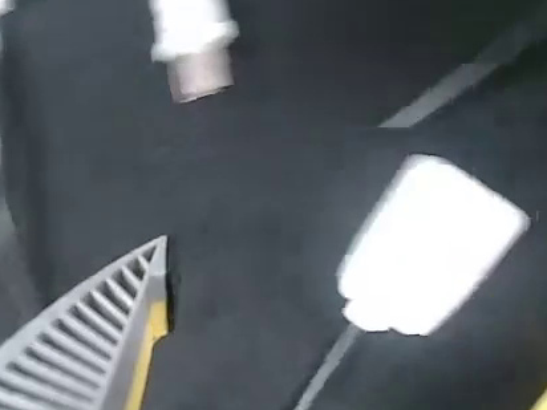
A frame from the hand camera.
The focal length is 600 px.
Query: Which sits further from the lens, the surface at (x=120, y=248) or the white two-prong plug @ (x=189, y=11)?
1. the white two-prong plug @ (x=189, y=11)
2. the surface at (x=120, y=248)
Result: 2
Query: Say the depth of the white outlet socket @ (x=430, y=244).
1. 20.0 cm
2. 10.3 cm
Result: 1
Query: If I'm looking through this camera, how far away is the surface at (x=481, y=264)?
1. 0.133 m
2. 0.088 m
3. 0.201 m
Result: 3
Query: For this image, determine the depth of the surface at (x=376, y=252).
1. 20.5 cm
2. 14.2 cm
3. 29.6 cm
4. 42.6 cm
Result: 1
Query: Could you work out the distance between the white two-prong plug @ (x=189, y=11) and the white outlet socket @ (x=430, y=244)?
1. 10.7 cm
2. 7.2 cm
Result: 1
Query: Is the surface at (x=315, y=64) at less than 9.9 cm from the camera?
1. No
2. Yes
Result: 1
